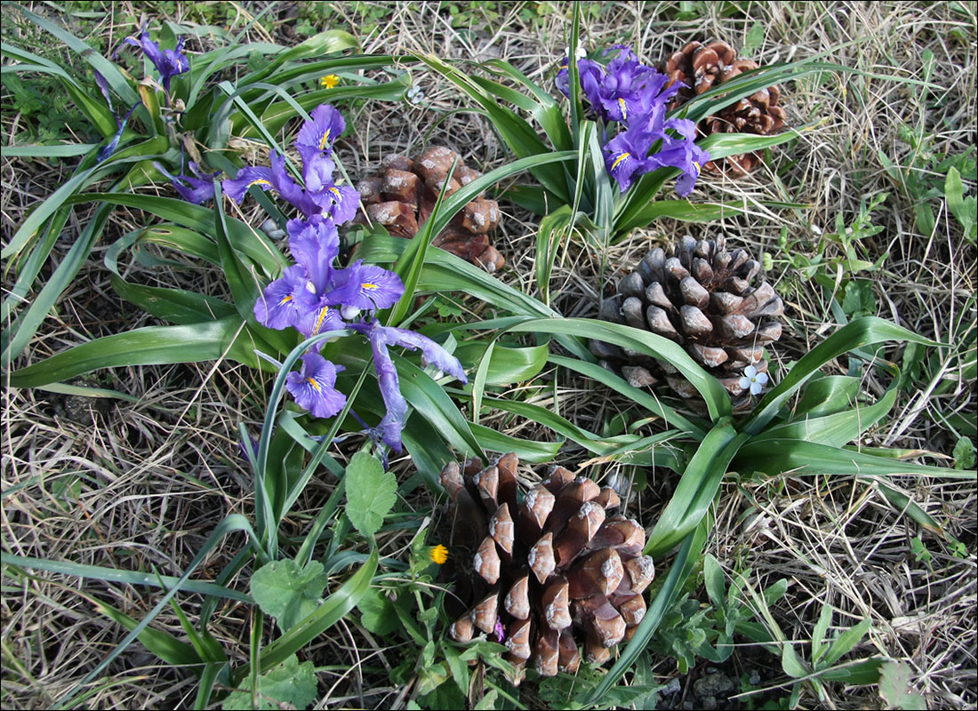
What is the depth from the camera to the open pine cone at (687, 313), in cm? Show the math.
Opposite edges: (599, 312), (783, 312)
Actual span across the line of sight ≈ 10.0 cm
Span in the image = 783 - 599 = 184 px
Focal length ≈ 920 px
Depth = focal length * actual span / span in the image = 920 * 10.0 / 184 = 50.0 cm
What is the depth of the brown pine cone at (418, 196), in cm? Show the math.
Opposite edges: (361, 201), (503, 256)
Actual span across the line of sight ≈ 8.7 cm
Span in the image = sqrt((503 - 361)^2 + (256 - 201)^2) = 152 px
Depth = focal length * actual span / span in the image = 920 * 8.7 / 152 = 52.7 cm
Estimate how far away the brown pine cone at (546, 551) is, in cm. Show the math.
Opposite edges: (555, 467), (555, 676)
Actual span across the line of sight ≈ 9.5 cm
Span in the image = 676 - 467 = 209 px
Depth = focal length * actual span / span in the image = 920 * 9.5 / 209 = 41.8 cm
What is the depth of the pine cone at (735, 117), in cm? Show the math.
Opposite edges: (687, 43), (760, 163)
Actual span across the line of sight ≈ 9.0 cm
Span in the image = sqrt((760 - 687)^2 + (163 - 43)^2) = 140 px
Depth = focal length * actual span / span in the image = 920 * 9.0 / 140 = 59.1 cm
